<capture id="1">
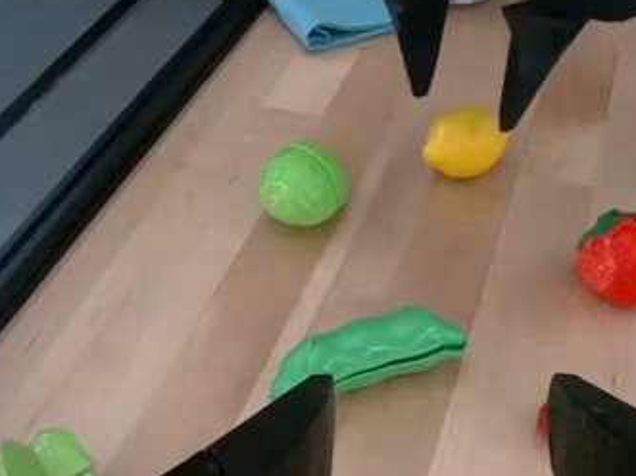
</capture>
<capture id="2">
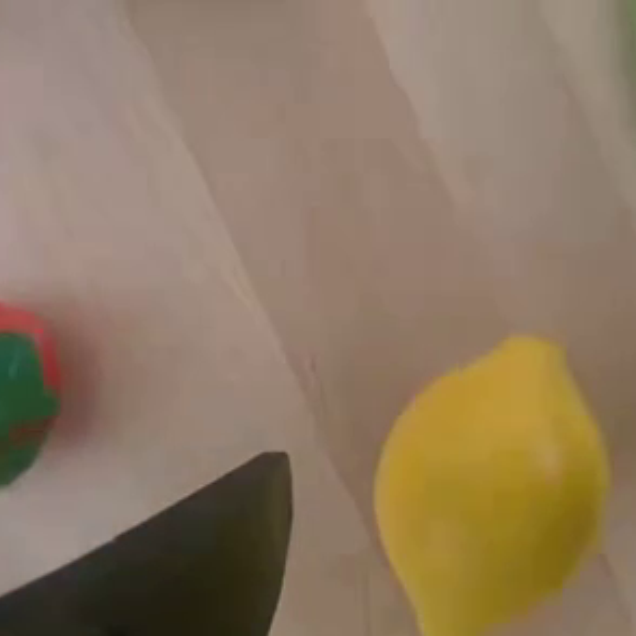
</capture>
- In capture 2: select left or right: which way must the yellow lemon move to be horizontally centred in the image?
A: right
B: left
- B
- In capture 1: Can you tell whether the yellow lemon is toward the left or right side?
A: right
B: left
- A
